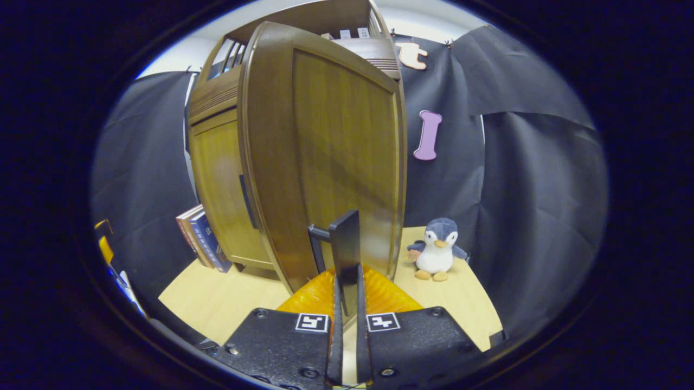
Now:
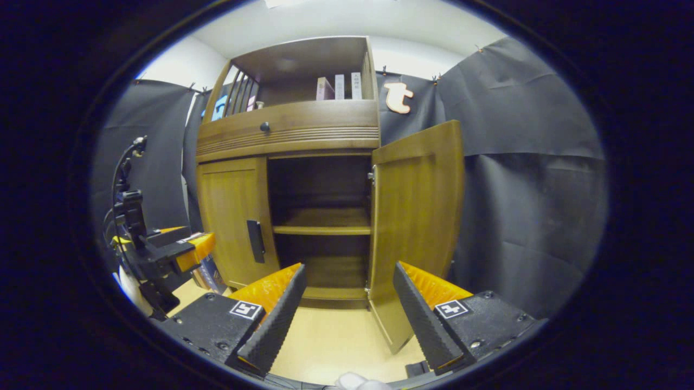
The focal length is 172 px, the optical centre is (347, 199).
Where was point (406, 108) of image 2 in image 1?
[422, 65]
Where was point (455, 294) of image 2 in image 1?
on the gripper
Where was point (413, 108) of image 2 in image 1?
[429, 65]
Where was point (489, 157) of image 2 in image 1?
[518, 115]
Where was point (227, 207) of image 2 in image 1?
[221, 166]
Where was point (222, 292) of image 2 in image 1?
[227, 271]
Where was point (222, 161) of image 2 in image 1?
[214, 117]
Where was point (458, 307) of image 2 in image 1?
on the gripper
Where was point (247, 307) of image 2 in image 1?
on the gripper
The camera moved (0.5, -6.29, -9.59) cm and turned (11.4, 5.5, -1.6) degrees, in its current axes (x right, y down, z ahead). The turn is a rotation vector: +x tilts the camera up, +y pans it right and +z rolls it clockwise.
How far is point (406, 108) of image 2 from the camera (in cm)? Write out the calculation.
Match in image 1: (422, 65)
Lens distortion: too large to triangulate
Depth by eye ≈ 90.8 cm
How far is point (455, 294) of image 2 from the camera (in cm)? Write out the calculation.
Match in image 1: it moves with the camera, so can't triangulate
Depth by eye ≈ 7.9 cm
